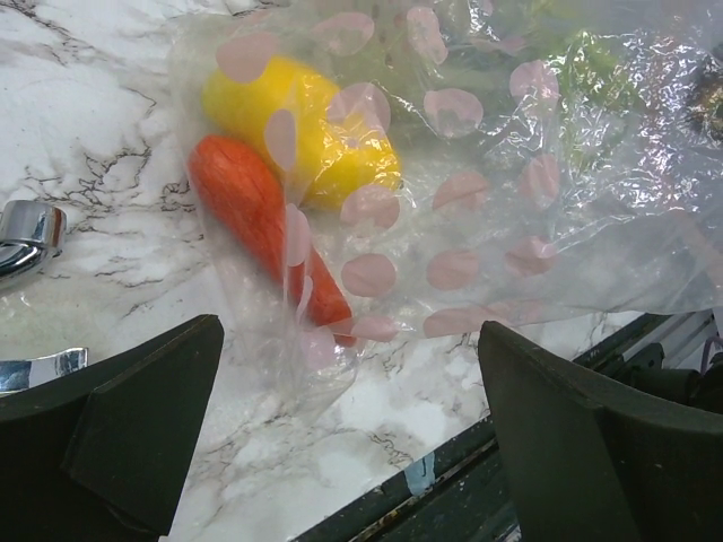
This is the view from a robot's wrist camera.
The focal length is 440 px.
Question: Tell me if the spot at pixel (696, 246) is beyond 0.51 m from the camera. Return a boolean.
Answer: False

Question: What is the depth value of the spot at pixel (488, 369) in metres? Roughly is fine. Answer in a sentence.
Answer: The range from the camera to the spot at pixel (488, 369) is 0.14 m.

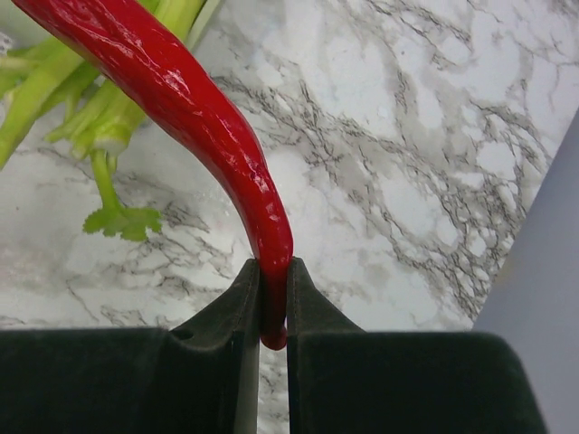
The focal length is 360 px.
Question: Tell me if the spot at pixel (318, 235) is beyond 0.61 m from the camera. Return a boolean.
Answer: False

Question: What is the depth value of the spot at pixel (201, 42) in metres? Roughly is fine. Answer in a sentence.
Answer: The range from the camera to the spot at pixel (201, 42) is 0.29 m.

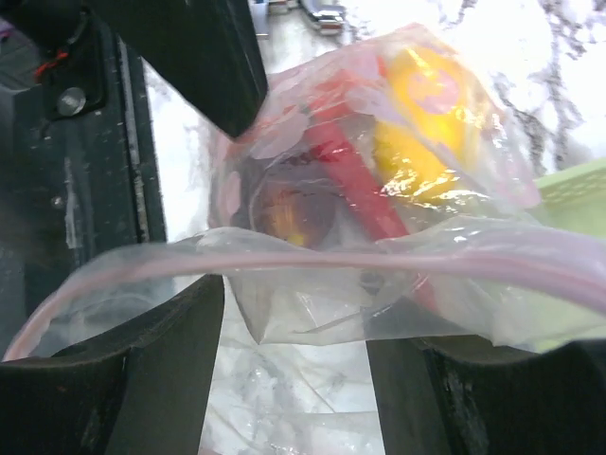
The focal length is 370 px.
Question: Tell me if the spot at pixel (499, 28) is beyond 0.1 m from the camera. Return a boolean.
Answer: True

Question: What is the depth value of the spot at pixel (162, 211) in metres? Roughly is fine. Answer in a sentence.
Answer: The range from the camera to the spot at pixel (162, 211) is 0.33 m.

